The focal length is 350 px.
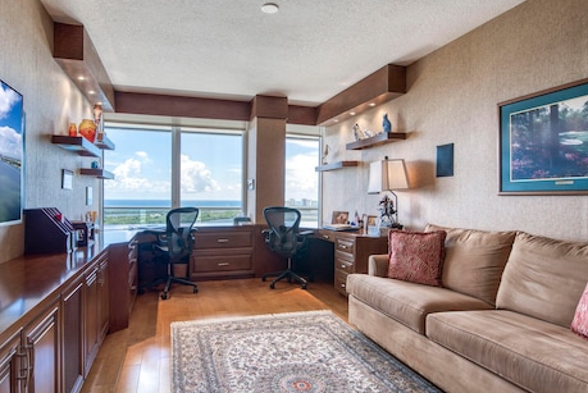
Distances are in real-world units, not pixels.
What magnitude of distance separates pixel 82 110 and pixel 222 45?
1742 millimetres

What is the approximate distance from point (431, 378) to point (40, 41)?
11.6 feet

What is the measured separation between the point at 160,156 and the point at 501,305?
464 centimetres

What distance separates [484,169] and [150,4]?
119 inches

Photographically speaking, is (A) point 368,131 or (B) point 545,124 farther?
(A) point 368,131

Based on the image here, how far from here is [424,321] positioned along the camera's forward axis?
238 centimetres

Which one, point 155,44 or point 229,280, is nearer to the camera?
point 155,44

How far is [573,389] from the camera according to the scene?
1.56 meters

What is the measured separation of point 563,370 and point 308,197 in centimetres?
480

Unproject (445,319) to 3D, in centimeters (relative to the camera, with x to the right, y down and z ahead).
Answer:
(89, 74, 224)

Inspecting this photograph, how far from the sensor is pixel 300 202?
6255mm

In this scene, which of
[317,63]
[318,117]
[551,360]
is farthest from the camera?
[318,117]

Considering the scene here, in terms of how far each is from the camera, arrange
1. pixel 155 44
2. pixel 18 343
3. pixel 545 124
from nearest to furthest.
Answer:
1. pixel 18 343
2. pixel 545 124
3. pixel 155 44

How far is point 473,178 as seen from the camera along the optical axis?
3258mm

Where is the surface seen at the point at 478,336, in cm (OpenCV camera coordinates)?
(96, 74, 200)

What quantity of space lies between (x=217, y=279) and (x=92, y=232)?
82.4 inches

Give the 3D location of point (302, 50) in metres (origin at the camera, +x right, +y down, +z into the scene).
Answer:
(0.07, -1.47, 3.58)

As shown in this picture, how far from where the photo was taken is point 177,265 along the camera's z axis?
15.4ft

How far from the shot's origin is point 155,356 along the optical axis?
252 centimetres

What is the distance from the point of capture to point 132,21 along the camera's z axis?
2853 millimetres

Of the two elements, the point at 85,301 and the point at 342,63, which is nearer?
the point at 85,301

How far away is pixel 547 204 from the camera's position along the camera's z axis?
270cm

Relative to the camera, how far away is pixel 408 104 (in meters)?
4.05
